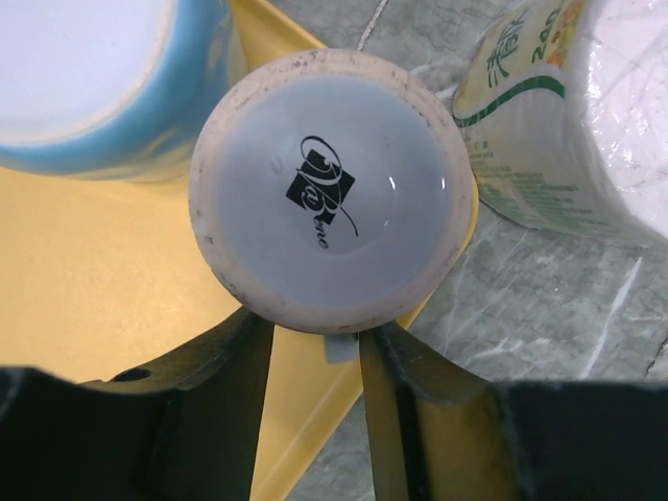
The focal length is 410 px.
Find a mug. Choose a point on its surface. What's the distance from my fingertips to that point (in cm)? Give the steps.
Where the fingertips would meet: pixel (316, 301), depth: about 14.9 cm
Mug: pixel (332, 188), depth: about 10.0 cm
Ahead = object depth - fingertip depth = 10.0 - 14.9 = -4.9 cm
Right of the fingertips: about 0.6 cm
Down from the fingertips: about -3.4 cm
Total distance = sqrt(ahead^2 + right^2 + down^2) = sqrt((-4.9)^2 + 0.6^2 + (-3.4)^2) = 6.0 cm
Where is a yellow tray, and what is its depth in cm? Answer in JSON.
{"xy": [108, 284], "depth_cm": 18.4}
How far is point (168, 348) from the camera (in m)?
0.192
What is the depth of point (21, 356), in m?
0.185
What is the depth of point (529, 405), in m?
0.033
